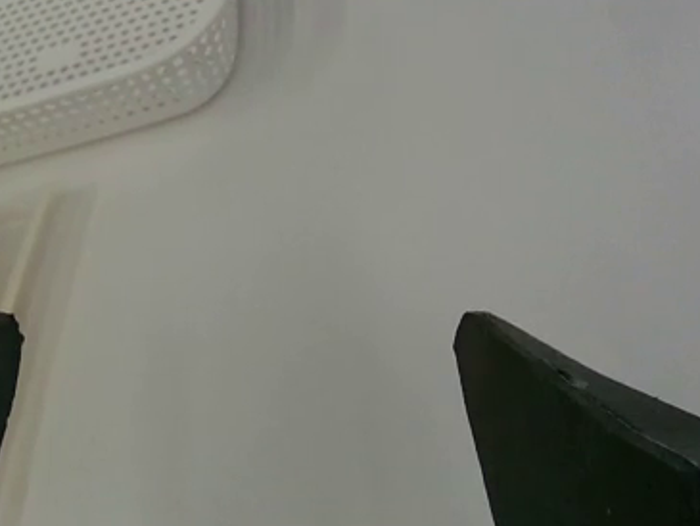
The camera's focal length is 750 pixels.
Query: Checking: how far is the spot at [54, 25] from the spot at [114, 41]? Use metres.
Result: ~0.068m
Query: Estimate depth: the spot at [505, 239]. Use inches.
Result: ~17.7in
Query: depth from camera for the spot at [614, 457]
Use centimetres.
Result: ~9.3cm
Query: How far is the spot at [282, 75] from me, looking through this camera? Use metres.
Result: ~0.535m
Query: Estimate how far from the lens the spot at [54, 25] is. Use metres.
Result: ~0.602m
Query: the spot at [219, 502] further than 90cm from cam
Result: no
